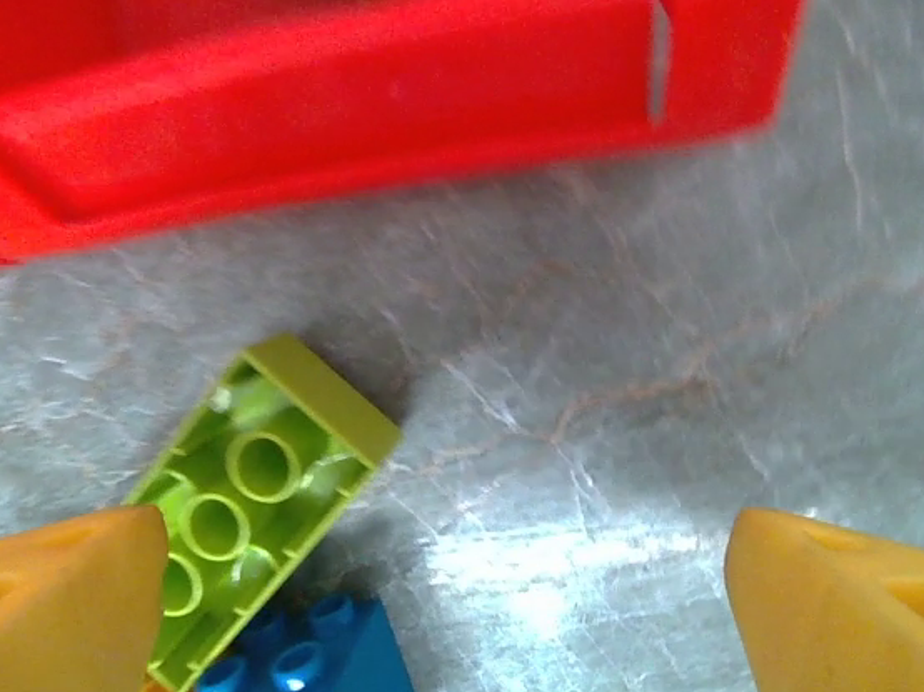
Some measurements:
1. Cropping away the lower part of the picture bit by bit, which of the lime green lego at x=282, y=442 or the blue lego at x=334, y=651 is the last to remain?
the lime green lego
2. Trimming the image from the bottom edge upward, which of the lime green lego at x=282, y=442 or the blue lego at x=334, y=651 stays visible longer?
the lime green lego
